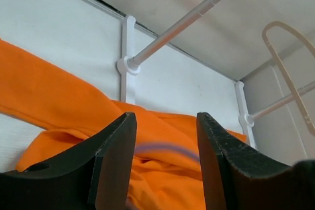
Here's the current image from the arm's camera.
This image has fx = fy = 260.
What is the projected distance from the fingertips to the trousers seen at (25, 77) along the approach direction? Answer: ~233 mm
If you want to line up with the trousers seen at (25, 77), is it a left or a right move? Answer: left
